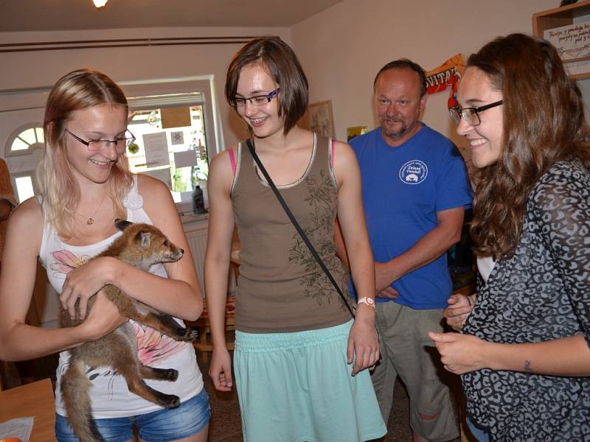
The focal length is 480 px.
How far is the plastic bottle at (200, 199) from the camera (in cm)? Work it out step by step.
Endpoints: (196, 185), (200, 213)
Physical span ~ 36.3 cm
Span in pixels = sqrt((200 - 196)**2 + (213 - 185)**2) = 28 px
Distance from the camera = focal length * physical span / span in pixels = 480 * 36.3 / 28 = 622.3 cm
